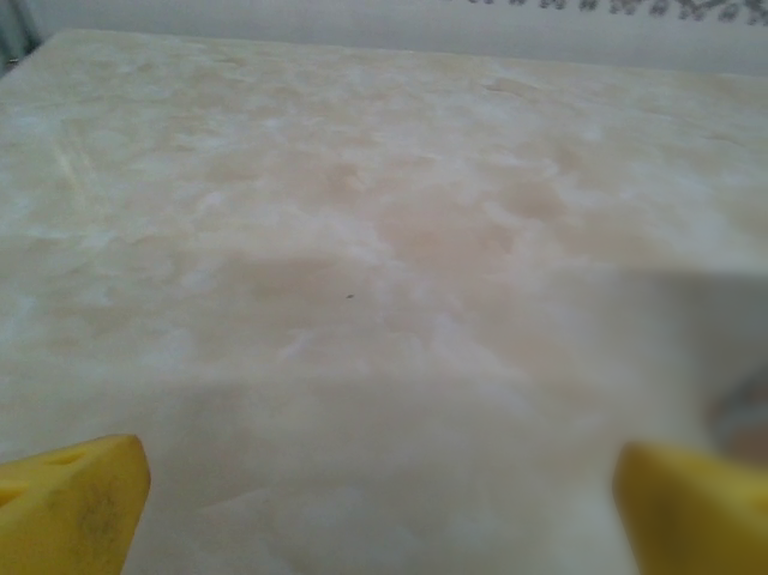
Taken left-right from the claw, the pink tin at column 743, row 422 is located 12.8 centimetres to the right.
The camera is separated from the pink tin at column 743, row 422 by 16.4 centimetres.
